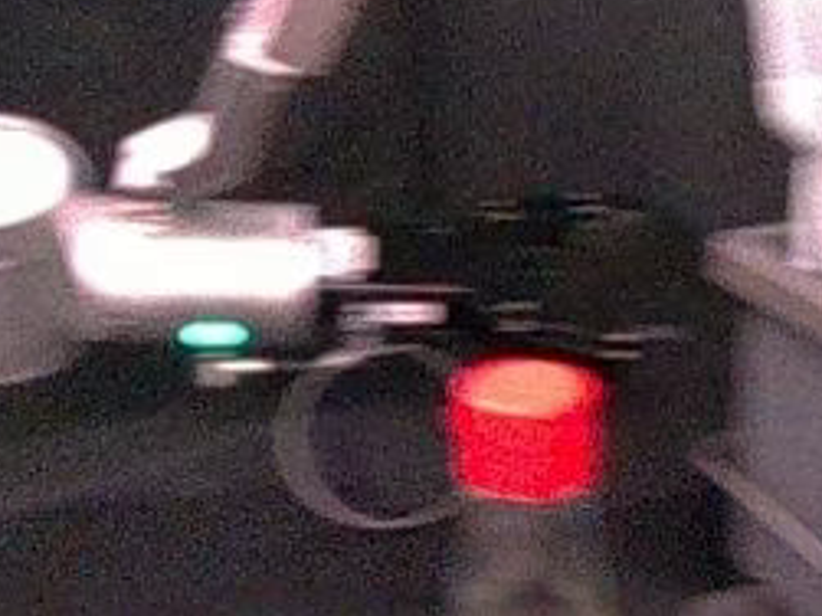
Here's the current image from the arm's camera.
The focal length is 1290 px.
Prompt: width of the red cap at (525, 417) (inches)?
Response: 1.3 in.

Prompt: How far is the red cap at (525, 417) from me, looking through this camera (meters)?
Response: 0.281 m.

